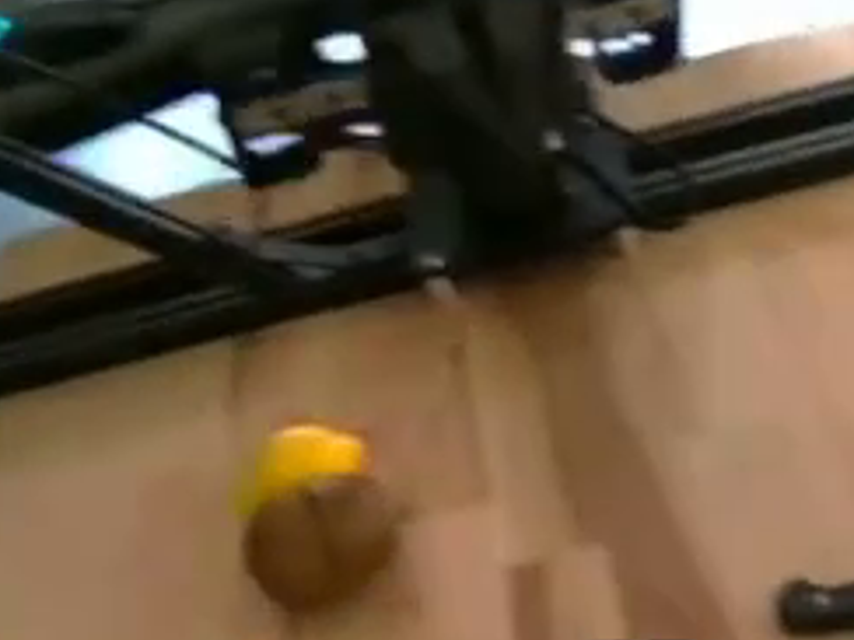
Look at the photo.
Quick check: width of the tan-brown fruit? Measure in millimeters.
65
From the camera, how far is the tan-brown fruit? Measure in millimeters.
468
